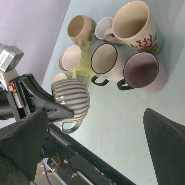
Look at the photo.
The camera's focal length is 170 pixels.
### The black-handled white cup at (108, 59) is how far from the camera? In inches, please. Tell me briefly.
18.1 in from the camera.

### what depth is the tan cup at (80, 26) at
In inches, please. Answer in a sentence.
Its depth is about 22.8 in.

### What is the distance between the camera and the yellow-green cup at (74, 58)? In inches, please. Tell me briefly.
20.5 in, roughly.

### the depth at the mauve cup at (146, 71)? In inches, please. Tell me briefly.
18.0 in or so.

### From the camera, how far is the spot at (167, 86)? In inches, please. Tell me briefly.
Around 16.6 in.

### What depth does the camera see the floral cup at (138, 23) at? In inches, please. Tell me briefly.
About 15.8 in.

